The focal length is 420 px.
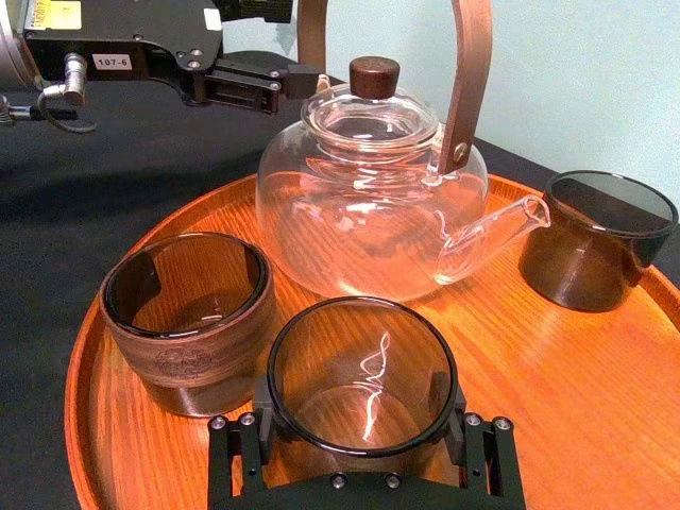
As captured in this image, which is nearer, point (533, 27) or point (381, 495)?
point (381, 495)

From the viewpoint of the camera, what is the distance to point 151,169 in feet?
1.272

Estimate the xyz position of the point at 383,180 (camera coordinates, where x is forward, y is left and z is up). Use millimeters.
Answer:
(212, -21, 41)

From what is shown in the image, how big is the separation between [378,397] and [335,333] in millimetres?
37

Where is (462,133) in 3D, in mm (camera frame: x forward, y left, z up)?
(196, -56, 60)

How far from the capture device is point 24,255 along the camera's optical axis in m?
0.289

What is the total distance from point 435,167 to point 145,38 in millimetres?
173

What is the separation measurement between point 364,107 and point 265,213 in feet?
0.268

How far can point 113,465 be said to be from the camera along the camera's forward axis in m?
0.174

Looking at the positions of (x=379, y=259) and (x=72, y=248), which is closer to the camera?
(x=379, y=259)

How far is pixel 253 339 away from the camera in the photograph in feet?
0.592

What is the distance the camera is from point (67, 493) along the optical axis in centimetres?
16.9

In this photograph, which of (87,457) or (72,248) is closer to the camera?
(87,457)

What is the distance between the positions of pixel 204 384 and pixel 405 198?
0.422ft

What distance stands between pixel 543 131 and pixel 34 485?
1.503 ft

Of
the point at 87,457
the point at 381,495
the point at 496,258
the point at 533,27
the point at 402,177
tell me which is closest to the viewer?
the point at 381,495

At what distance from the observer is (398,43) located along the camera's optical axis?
51.4cm

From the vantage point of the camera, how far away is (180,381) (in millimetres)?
173

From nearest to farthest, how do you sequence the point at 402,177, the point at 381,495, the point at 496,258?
the point at 381,495, the point at 402,177, the point at 496,258

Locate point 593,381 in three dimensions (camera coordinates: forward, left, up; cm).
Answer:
(20.7, -12.5, -6.0)

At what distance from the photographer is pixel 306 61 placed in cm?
26.4

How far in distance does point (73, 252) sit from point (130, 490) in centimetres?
19.1

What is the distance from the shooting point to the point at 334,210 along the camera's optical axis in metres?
0.218
